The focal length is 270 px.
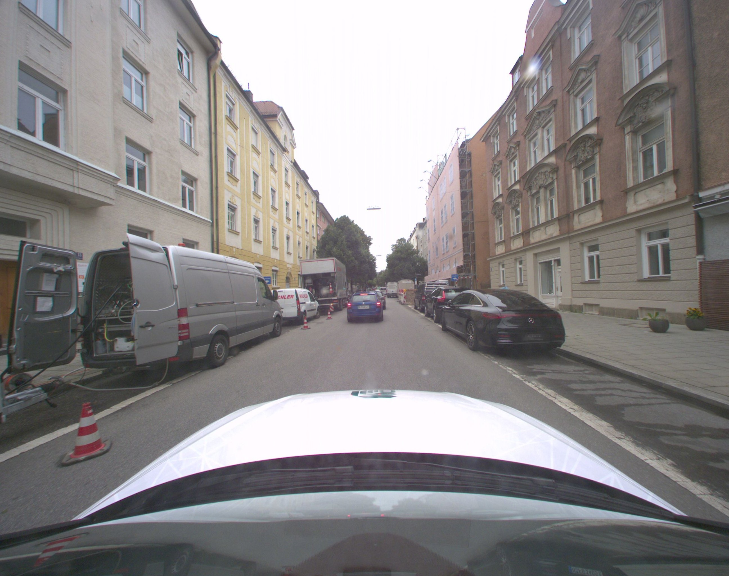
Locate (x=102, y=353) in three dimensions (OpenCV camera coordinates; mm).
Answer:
(-5118, 1275, 5232)

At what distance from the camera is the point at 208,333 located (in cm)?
565

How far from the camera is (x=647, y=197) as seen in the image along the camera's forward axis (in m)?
9.38

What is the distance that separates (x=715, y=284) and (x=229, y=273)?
12.8m

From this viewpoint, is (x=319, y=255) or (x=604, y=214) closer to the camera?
(x=604, y=214)

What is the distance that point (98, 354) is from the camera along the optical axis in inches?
202

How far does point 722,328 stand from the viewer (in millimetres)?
7239

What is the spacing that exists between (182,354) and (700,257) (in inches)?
525

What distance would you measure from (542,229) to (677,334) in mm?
9468

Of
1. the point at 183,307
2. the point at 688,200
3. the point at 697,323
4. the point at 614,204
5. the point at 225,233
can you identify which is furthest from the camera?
the point at 225,233

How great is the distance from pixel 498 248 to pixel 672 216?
42.2 feet

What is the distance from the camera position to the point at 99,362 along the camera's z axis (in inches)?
194

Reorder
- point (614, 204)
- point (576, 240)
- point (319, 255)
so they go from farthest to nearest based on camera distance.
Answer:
1. point (319, 255)
2. point (576, 240)
3. point (614, 204)

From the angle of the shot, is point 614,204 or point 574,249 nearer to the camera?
point 614,204

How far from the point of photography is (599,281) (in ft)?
37.7

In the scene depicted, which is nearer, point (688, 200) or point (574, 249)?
point (688, 200)

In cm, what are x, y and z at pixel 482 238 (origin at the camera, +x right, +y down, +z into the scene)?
(1081, -454, 2621)

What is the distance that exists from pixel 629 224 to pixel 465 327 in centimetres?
827

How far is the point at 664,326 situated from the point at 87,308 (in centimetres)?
1338

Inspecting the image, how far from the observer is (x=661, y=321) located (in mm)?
7383

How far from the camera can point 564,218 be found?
13458mm

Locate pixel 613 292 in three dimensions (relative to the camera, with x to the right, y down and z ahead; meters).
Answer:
(9.70, 0.22, 10.85)

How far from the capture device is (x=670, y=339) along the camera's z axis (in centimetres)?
665
